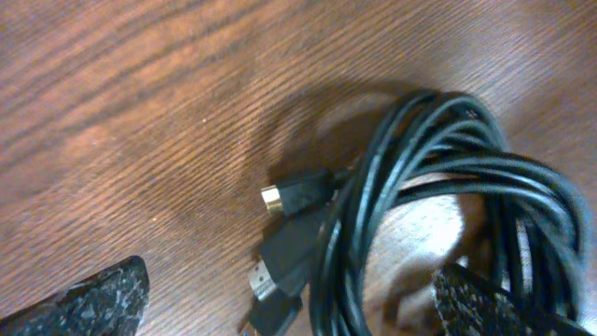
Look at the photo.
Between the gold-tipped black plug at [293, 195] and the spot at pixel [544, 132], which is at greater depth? The spot at pixel [544, 132].
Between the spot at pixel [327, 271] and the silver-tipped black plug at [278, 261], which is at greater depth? The silver-tipped black plug at [278, 261].
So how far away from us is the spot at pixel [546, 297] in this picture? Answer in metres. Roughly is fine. 0.12 m.
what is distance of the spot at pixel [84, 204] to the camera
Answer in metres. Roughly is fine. 0.11 m.
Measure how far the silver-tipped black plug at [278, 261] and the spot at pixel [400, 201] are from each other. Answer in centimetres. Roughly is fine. 5 cm.
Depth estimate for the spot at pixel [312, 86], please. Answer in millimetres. 125 mm.
